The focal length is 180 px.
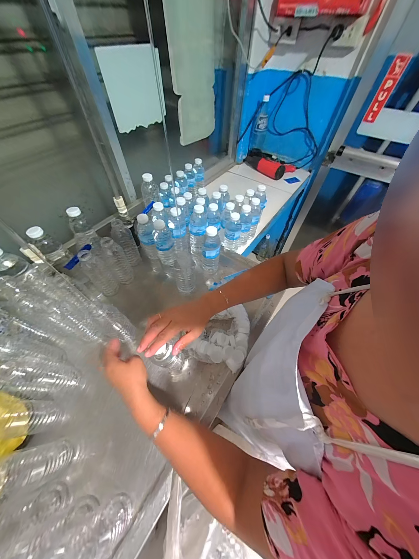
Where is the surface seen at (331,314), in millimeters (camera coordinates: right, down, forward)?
(152, 44, 229)

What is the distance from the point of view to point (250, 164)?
44.98 inches

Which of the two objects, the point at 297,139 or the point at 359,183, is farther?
the point at 359,183

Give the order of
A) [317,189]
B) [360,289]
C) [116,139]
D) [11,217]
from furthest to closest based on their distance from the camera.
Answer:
[317,189] > [11,217] > [116,139] > [360,289]

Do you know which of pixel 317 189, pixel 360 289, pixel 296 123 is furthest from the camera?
pixel 317 189

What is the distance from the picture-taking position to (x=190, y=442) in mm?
289

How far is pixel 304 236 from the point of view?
2.027 meters

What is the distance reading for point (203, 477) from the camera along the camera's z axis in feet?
0.859

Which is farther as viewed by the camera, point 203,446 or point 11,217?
point 11,217

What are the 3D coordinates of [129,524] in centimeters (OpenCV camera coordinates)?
(-14.2, 43.6, 32.8)

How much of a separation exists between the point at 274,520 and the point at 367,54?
53.84 inches

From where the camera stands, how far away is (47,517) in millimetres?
322

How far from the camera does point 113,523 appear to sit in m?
0.323

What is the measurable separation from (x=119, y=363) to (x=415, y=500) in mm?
378

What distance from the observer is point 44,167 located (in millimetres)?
653

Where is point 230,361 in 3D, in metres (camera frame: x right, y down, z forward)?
(0.052, 0.201, 0.452)

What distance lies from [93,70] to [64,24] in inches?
3.41

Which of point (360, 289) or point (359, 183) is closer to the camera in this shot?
point (360, 289)

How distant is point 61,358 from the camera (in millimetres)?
469

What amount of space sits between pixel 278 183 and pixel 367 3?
0.598 metres

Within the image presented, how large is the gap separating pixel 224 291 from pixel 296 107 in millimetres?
1153

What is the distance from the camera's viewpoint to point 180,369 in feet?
1.543

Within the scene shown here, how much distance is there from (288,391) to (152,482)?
1.190 feet
